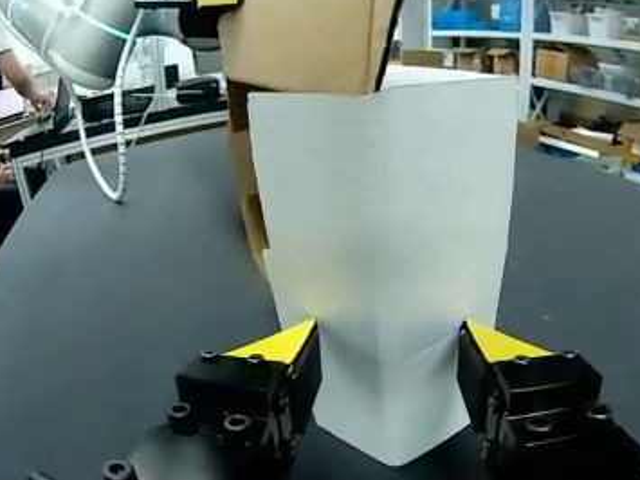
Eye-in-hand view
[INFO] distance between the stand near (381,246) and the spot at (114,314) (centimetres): 21.4
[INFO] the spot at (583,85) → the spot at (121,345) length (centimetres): 275.9
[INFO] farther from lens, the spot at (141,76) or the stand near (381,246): spot at (141,76)
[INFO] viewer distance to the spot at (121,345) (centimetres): 20.0
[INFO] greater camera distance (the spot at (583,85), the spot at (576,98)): spot at (576,98)
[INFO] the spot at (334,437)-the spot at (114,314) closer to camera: spot at (334,437)
